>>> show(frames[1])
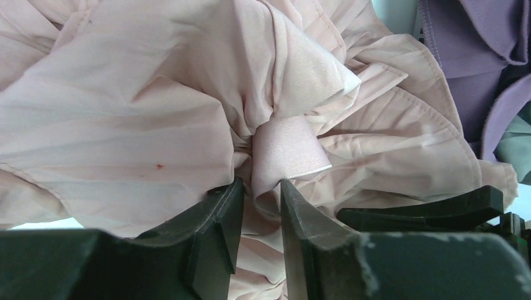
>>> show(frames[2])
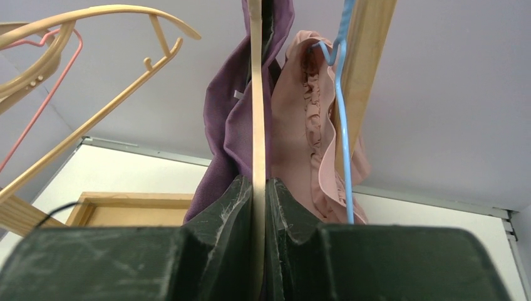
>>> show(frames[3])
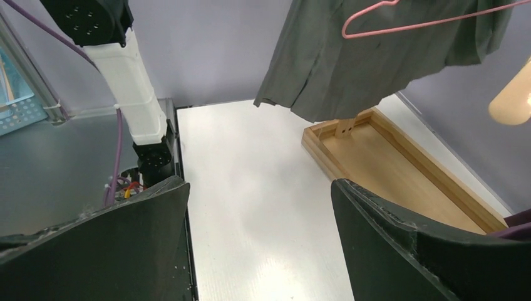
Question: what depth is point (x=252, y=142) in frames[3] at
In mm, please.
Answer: around 707 millimetres

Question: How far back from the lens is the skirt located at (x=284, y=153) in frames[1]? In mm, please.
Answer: around 139 millimetres

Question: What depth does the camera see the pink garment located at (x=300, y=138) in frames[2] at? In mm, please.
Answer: around 271 millimetres

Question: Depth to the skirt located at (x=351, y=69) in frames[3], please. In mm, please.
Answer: around 460 millimetres

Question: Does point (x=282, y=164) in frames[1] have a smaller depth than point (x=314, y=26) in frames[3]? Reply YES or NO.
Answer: YES

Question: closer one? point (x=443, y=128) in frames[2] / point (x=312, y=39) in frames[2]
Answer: point (x=312, y=39) in frames[2]

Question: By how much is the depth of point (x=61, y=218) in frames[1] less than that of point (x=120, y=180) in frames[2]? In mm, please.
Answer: 559 millimetres

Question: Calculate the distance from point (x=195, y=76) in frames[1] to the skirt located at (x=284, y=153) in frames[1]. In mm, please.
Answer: around 58 millimetres

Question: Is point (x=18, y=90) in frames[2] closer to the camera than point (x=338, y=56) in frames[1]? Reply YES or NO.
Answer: NO

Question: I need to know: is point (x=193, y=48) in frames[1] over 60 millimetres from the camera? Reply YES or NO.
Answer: YES

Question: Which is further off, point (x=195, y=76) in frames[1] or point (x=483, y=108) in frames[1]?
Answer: point (x=483, y=108) in frames[1]

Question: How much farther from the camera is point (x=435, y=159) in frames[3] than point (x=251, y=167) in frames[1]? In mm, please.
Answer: 489 millimetres

